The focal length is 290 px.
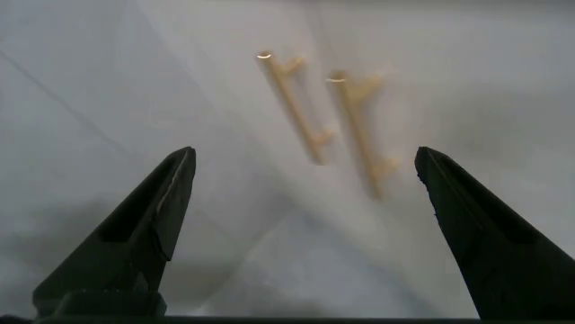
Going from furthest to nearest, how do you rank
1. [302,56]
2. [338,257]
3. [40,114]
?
[338,257]
[40,114]
[302,56]

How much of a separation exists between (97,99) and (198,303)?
689 millimetres

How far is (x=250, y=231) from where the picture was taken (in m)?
0.928

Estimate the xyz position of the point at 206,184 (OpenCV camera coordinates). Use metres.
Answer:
(-0.208, 0.056, 0.755)

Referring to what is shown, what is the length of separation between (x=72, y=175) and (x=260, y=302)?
581 mm

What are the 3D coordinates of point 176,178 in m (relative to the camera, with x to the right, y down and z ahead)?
(-0.040, 0.006, 0.105)

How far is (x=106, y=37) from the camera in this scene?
19.80 inches

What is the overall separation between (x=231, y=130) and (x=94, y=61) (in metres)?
0.302

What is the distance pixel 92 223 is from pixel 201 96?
0.363m

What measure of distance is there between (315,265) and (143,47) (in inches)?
26.69

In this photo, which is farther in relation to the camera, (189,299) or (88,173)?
(189,299)

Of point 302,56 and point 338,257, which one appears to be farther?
point 338,257

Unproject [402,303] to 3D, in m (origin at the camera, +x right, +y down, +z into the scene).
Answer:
(0.269, 0.331, 0.683)

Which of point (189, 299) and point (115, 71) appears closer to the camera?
point (115, 71)

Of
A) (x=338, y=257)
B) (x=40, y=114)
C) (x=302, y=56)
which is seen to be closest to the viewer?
(x=302, y=56)

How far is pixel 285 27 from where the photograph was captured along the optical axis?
23.6cm

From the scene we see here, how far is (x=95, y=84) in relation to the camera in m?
0.525

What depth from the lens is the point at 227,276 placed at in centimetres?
94.9

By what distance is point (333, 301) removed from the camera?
0.755 m

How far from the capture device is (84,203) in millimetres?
603

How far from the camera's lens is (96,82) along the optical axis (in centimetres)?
52.5

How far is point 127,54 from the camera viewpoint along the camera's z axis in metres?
0.530

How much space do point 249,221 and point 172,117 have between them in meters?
0.416
